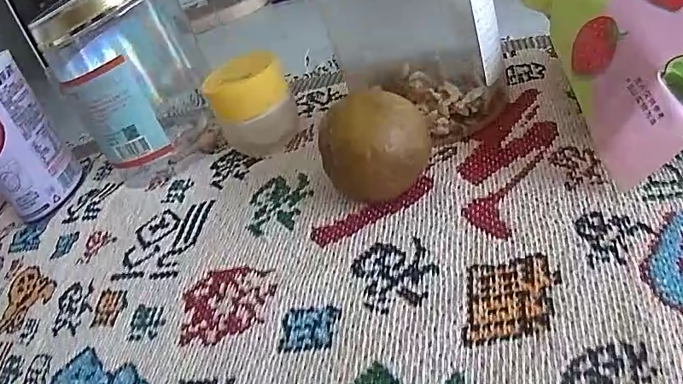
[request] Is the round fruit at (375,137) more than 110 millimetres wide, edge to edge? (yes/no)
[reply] No.
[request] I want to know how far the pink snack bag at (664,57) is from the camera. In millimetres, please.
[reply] 176 millimetres.
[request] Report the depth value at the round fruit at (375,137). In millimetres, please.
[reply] 207 millimetres.
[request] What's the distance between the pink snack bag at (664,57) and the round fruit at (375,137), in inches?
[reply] 4.8 inches.
